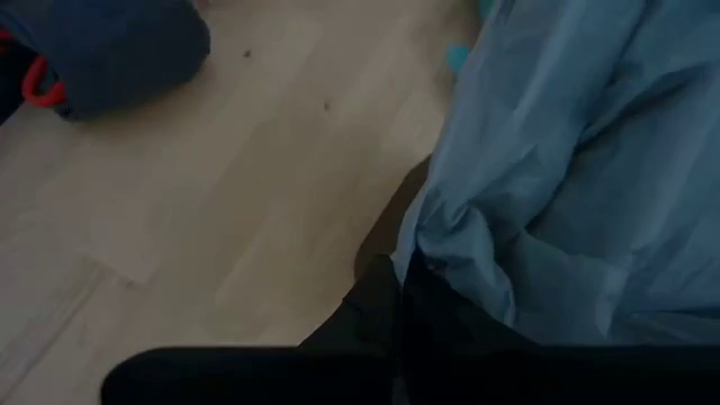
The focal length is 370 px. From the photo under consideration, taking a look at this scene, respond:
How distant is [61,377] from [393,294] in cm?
26.0

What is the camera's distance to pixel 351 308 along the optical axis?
0.071 metres

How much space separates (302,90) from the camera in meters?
0.286

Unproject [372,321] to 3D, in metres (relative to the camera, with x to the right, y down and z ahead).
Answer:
(0.002, 0.021, 0.065)

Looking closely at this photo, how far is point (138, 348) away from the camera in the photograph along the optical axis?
238mm

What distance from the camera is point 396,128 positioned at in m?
0.306

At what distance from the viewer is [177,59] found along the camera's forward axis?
0.745ft

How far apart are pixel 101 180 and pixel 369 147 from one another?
7.53 inches

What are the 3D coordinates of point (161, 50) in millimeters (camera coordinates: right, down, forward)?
(-121, -94, 217)

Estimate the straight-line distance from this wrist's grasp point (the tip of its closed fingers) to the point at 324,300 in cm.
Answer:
17.9

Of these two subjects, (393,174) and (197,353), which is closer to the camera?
(197,353)

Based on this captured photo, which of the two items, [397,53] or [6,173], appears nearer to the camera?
[6,173]

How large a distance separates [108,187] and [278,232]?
116 mm

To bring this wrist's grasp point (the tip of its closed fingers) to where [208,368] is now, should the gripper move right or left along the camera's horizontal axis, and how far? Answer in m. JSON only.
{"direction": "left", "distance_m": 0.025}

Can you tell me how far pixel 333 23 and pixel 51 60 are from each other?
19.2cm

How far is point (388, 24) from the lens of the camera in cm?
31.2

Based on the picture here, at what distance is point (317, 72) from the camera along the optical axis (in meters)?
0.291

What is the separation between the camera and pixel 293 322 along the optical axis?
10.54 inches

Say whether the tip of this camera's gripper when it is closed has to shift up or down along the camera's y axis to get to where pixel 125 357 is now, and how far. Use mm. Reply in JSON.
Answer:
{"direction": "down", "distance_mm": 80}

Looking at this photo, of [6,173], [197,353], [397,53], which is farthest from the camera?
[397,53]

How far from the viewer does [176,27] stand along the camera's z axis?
218 mm

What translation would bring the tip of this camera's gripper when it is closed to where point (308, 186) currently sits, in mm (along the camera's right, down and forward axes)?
(-51, -34, 171)

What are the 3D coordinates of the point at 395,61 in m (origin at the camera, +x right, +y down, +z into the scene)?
(0.028, -0.124, 0.311)

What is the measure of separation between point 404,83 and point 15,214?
0.290 m

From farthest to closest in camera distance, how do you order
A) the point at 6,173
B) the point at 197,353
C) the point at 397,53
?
the point at 397,53, the point at 6,173, the point at 197,353

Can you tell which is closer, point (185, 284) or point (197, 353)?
point (197, 353)

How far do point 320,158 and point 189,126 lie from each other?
0.096 m
